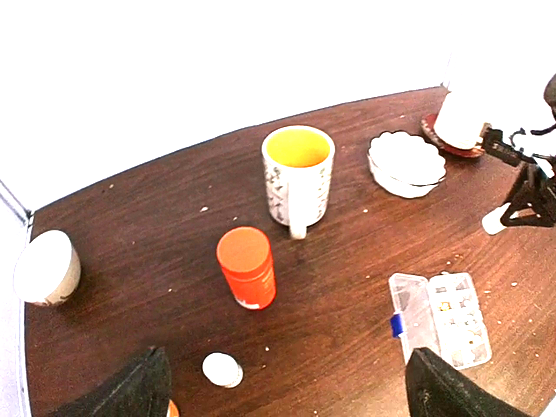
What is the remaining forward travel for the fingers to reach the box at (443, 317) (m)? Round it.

0.18

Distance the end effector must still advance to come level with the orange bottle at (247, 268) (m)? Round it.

0.16

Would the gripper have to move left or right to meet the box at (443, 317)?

right

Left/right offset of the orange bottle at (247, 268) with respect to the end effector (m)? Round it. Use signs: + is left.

0.04

